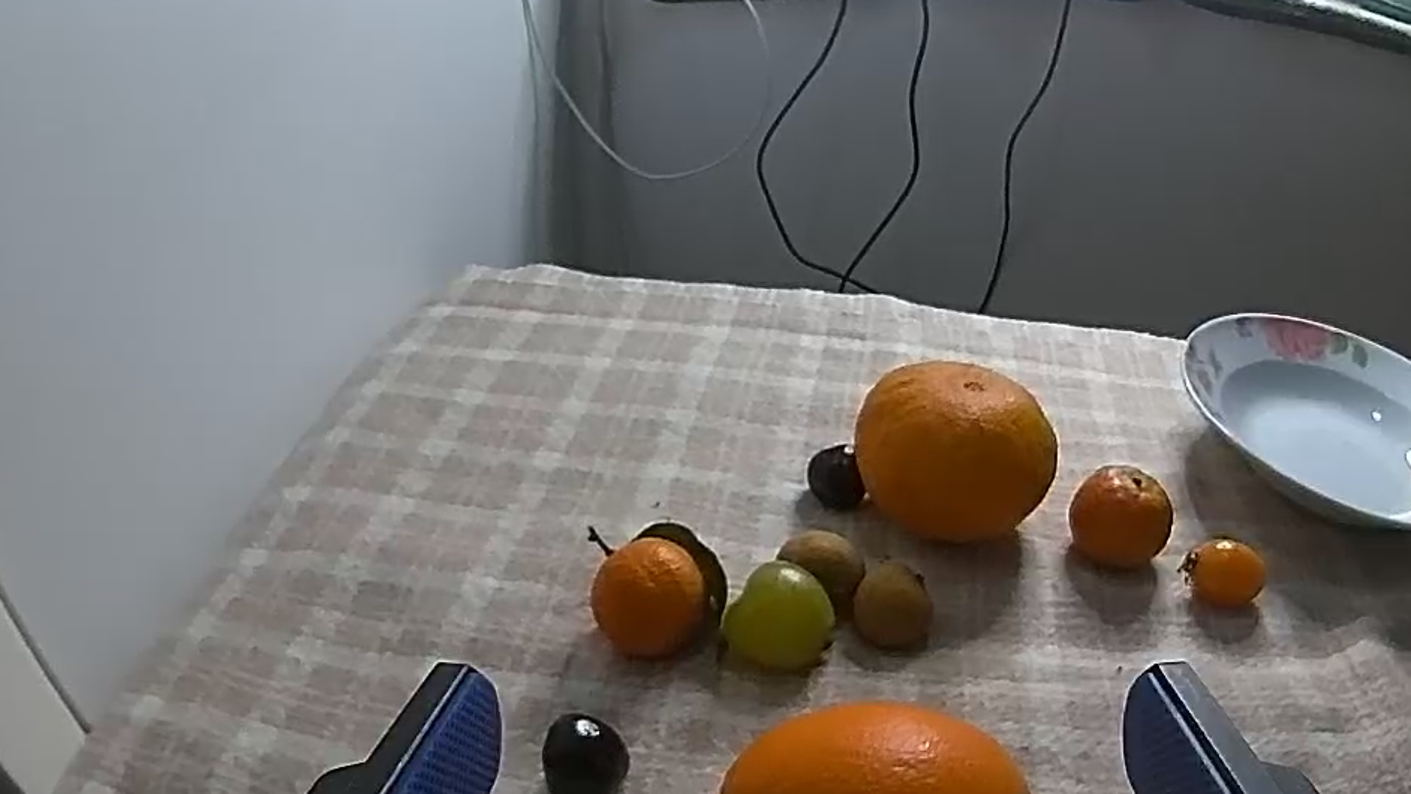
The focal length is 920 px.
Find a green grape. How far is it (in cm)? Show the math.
Location: (779, 614)
Opposite edges: (751, 667), (814, 576)
Apparent size = √((814 − 751)² + (667 − 576)²) = 111 px
Physical size ≈ 3.5 cm
Depth = focal length × physical size / apparent size = 920 × 3.5 / 111 = 29.0 cm
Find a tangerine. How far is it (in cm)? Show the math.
Location: (1119, 517)
Opposite edges: (1121, 463), (1121, 573)
Apparent size = 573 − 463 = 110 px
Physical size ≈ 4.1 cm
Depth = focal length × physical size / apparent size = 920 × 4.1 / 110 = 34.3 cm
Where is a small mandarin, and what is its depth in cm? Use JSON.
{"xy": [652, 599], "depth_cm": 27.4}
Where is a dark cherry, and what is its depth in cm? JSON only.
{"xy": [584, 760], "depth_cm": 23.3}
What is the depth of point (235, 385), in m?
0.330
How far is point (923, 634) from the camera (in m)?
0.301
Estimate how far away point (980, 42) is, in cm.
66.1
